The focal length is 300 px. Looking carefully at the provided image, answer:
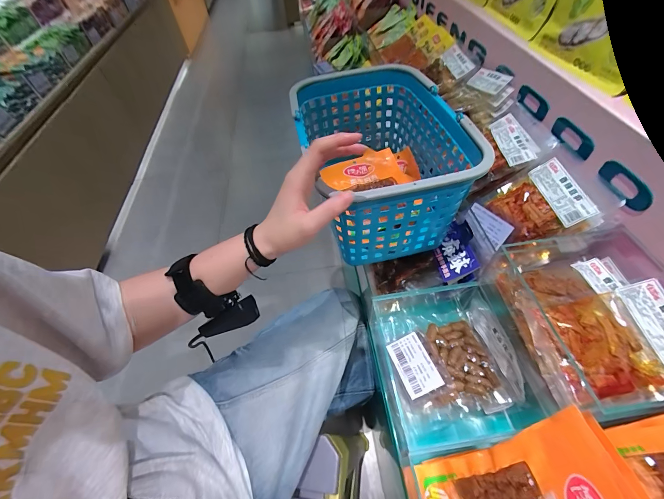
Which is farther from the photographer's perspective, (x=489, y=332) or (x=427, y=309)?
(x=427, y=309)

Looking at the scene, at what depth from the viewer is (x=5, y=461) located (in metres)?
0.174

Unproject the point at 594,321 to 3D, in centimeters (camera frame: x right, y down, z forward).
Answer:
(32.6, 9.0, 37.0)

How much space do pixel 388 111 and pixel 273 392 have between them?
565mm

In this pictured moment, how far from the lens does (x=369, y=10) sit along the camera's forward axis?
1162 mm

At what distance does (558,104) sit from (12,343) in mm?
729

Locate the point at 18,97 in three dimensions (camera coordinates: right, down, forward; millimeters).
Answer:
(-1087, -527, 1033)

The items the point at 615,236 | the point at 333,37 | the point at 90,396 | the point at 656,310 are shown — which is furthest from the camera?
the point at 333,37

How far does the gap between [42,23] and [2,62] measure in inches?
17.17

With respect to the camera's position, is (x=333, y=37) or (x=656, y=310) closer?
(x=656, y=310)

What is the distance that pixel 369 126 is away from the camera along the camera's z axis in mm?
640

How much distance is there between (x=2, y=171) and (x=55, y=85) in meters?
0.490

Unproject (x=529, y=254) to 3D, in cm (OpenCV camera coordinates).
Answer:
(29.6, 0.8, 44.7)

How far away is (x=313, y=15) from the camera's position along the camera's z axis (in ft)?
5.051

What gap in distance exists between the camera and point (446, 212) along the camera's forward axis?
0.436 metres

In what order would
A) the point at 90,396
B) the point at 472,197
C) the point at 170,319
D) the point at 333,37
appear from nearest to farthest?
the point at 90,396, the point at 170,319, the point at 472,197, the point at 333,37

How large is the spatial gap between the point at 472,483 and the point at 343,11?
1.593 m

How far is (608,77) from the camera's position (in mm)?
428

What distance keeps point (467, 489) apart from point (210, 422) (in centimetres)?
33.4

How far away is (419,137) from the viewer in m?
0.562

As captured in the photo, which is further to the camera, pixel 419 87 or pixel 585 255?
pixel 419 87

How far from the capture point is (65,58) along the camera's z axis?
1.263 m

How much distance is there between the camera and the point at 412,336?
0.479 m
